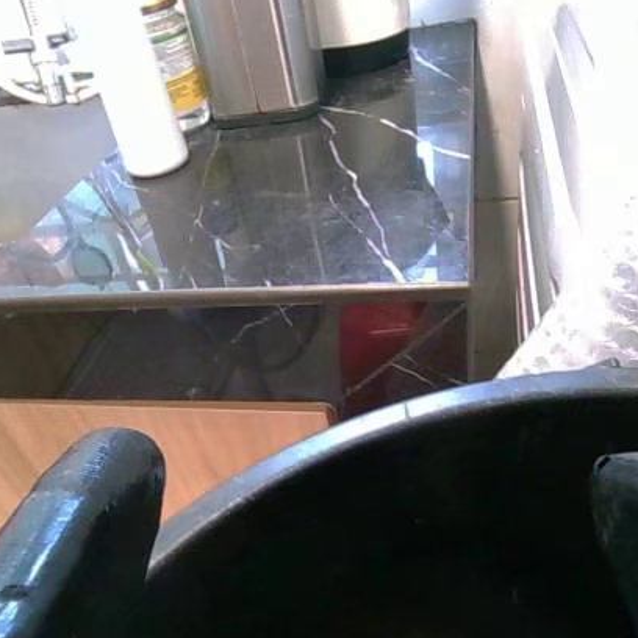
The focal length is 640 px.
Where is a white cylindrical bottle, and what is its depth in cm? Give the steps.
Position in the image: (138, 102)
Opposite edges: (98, 89), (160, 69)
Size in the image = sqrt((160 - 98)^2 + (89 - 69)^2) = 65 px
Actual size ≈ 5.5 cm
Distance = focal length * actual size / size in the image = 640 * 5.5 / 65 = 54.2 cm
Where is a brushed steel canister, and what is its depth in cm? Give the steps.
Position in the image: (254, 55)
Opposite edges: (201, 62), (305, 36)
Size in the image = sqrt((305 - 201)^2 + (62 - 36)^2) = 107 px
Actual size ≈ 10.0 cm
Distance = focal length * actual size / size in the image = 640 * 10.0 / 107 = 59.8 cm
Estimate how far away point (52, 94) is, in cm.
80.0
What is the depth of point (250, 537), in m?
0.165
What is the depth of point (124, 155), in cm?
56.9
